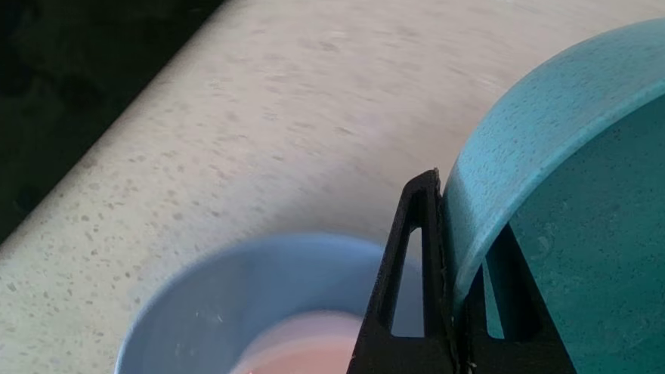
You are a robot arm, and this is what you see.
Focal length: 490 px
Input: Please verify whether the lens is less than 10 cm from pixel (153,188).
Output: no
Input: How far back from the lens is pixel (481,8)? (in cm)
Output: approx. 22.7 cm
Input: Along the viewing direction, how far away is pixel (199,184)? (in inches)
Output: approx. 9.9 in
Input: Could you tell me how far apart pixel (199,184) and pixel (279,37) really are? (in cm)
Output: approx. 8.2 cm
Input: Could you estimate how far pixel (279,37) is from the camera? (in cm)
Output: approx. 23.1 cm
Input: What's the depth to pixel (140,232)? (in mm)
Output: approx. 259 mm
